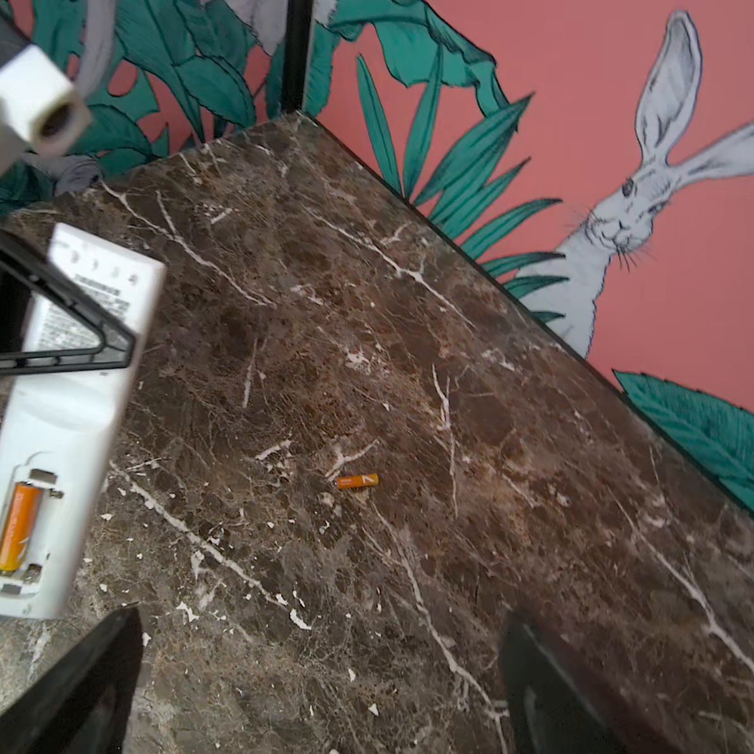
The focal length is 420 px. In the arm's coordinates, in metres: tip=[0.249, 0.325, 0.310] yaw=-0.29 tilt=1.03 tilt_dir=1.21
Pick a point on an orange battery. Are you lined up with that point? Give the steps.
Orange battery: pixel (23, 509)
Spot straight below the gripper: (265, 662)
Error right in the image ≈ -0.125 m
Error up in the image ≈ 0.056 m
Image right, in the arm's axes = (cos(yaw), sin(yaw)) = (cos(-0.29), sin(-0.29)) = (0.958, -0.286)
Image up, in the arm's axes = (-sin(yaw), cos(yaw)) = (0.286, 0.958)
Move = error right * image right + error up * image up = -0.125 * (0.958, -0.286) + 0.056 * (0.286, 0.958) = (-0.104, 0.089) m
Goal = tip + move = (0.249, 0.325) + (-0.104, 0.089) = (0.145, 0.414) m
Distance to move = sqrt((-0.104)^2 + 0.089^2) = 0.137 m
Lined up (within 0.02 m)? 0.137 >= 0.02, so no
